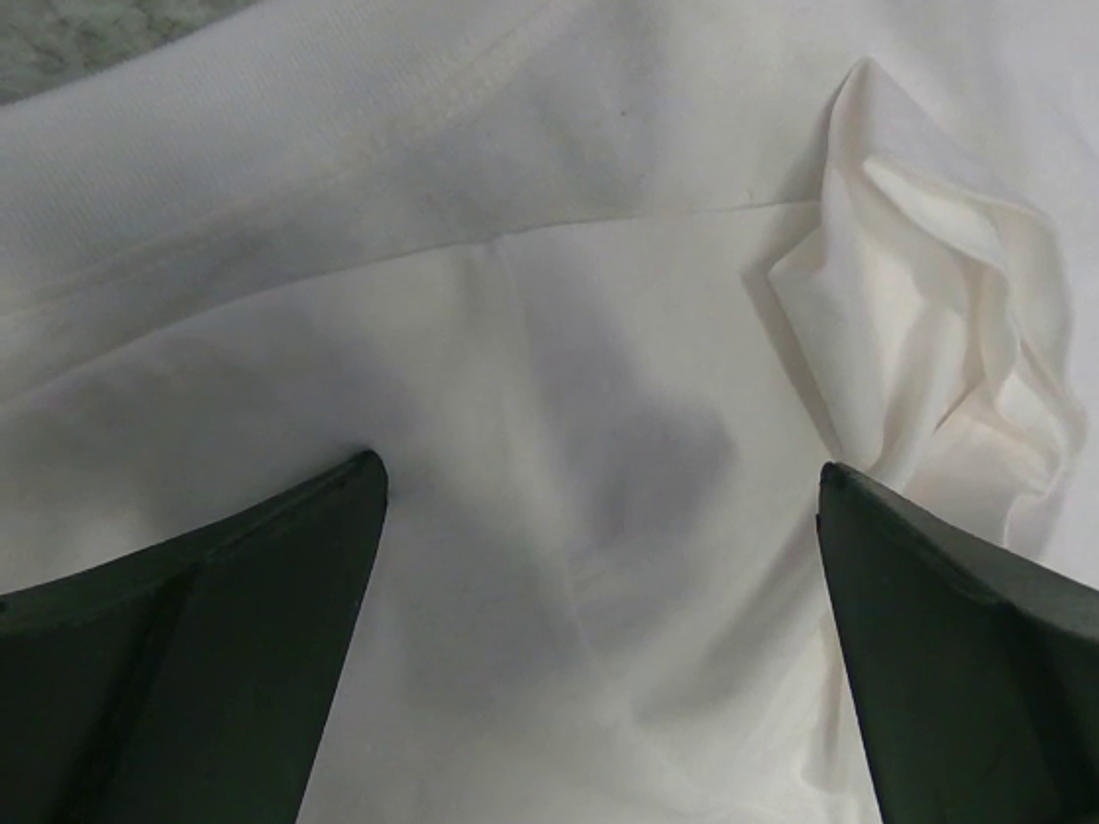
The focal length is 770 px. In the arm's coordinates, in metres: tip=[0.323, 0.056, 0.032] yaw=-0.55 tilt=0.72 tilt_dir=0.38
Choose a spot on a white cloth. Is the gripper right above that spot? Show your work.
White cloth: pixel (277, 263)
Going straight down, the gripper lands at: (553, 438)
Gap right in the picture: about -0.050 m
Gap up in the picture: about 0.042 m
Picture right, in the arm's axes = (cos(yaw), sin(yaw)) = (cos(-0.55), sin(-0.55)) = (0.853, -0.523)
Picture up, in the arm's axes = (-sin(yaw), cos(yaw)) = (0.523, 0.853)
Move = gap right * picture right + gap up * picture up = -0.050 * (0.853, -0.523) + 0.042 * (0.523, 0.853) = (-0.021, 0.062) m
New position = tip + move = (0.323, 0.056) + (-0.021, 0.062) = (0.302, 0.118) m
Length of the move = sqrt((-0.021)^2 + 0.062^2) = 0.065 m
Lined up (within 0.02 m)? 0.065 >= 0.02, so no
